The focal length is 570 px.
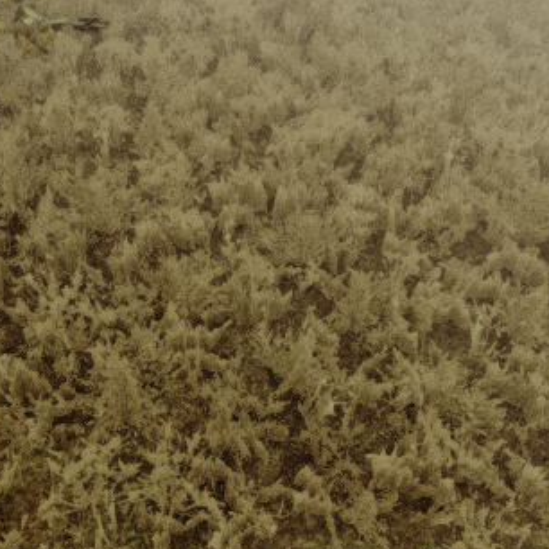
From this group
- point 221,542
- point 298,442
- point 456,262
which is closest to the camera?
point 221,542

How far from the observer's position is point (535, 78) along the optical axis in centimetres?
646

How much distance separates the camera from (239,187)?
16.7ft

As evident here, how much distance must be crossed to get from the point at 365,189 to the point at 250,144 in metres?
1.33

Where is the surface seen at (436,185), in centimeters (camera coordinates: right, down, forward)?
(146, -84, 528)

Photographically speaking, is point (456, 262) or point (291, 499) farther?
point (456, 262)

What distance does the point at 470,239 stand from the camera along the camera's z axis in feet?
17.4

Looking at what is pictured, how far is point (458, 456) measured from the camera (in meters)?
4.06

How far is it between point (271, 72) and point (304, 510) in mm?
4751

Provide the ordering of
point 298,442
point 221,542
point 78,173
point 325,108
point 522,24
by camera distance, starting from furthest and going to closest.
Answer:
point 522,24
point 325,108
point 78,173
point 298,442
point 221,542

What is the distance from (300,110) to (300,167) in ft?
3.61

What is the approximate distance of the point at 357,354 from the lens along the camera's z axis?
4488mm

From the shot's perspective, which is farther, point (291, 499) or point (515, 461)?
point (515, 461)

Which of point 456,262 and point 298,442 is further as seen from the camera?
point 456,262

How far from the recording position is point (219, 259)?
177 inches

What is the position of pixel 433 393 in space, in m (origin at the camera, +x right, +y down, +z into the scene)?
(1.03, 0.74, 4.07)

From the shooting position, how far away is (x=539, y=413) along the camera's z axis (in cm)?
414

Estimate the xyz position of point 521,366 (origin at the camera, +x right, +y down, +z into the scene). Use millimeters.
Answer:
(1636, 571, 4160)

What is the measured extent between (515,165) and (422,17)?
2.93 m

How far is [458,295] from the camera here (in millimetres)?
4585

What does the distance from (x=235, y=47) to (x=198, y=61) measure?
62 centimetres

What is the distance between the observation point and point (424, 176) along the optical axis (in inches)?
211

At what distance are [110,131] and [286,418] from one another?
124 inches
